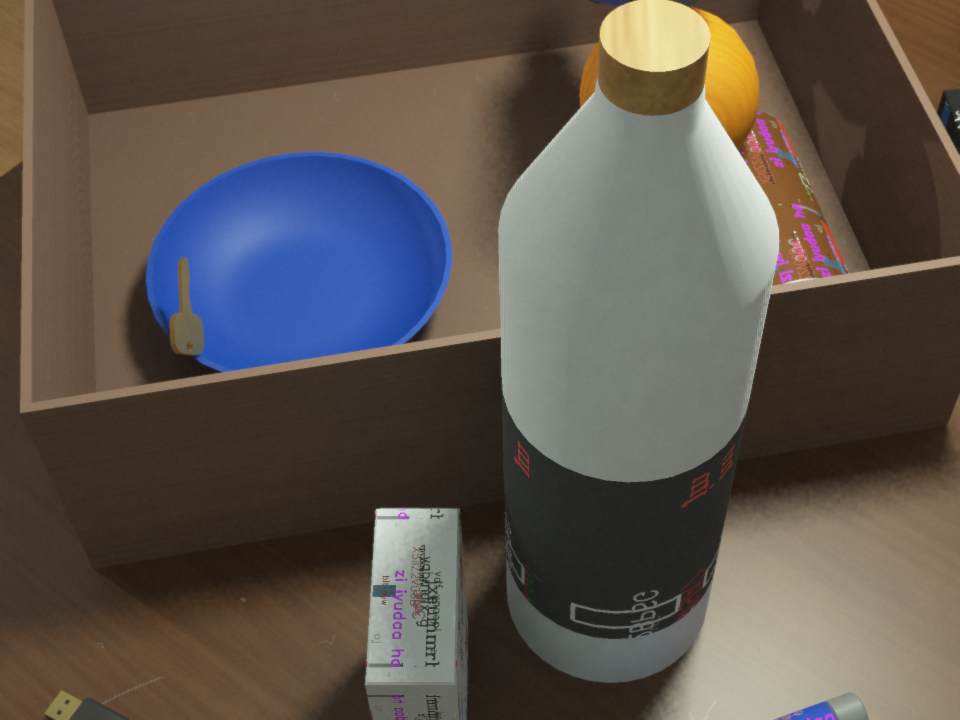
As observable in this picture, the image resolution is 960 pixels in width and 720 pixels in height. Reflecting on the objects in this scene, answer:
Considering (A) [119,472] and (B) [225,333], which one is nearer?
(A) [119,472]

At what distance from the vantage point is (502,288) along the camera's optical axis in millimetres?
475

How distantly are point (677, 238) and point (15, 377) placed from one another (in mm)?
419

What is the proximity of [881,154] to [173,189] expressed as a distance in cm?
37.0

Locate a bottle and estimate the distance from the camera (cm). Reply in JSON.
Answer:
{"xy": [628, 354], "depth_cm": 44.6}

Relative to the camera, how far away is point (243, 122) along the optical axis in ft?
2.73

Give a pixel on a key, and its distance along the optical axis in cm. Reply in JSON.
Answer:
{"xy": [186, 322], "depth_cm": 68.5}

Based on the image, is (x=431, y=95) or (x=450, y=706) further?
(x=431, y=95)

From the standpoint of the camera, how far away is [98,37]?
0.80 metres

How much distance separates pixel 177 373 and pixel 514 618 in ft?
0.70

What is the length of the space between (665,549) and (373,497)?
0.541 feet

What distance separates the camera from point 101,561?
660 mm

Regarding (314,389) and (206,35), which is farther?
(206,35)

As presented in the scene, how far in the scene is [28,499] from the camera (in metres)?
0.69

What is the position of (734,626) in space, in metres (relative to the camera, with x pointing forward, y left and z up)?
(0.638, -0.109, -0.115)

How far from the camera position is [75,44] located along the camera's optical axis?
2.626 feet

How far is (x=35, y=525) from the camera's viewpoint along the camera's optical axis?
0.68m

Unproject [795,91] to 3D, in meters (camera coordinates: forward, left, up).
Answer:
(0.826, -0.176, 0.150)

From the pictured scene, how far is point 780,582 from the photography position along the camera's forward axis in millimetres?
650
